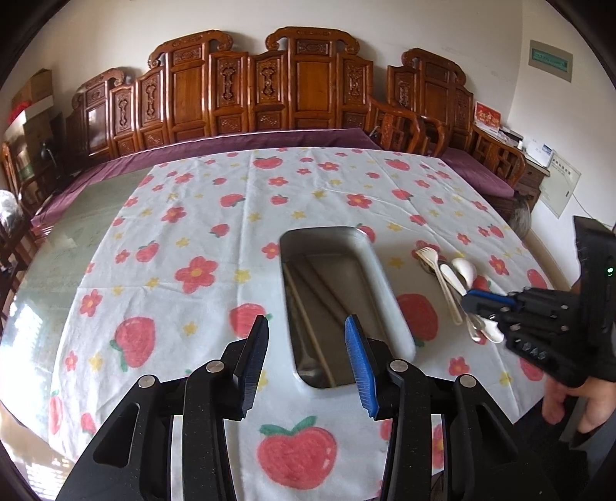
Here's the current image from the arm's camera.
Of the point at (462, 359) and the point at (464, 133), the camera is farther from the point at (464, 133).
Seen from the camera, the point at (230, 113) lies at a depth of 106.3 cm.
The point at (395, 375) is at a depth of 7.1 cm.
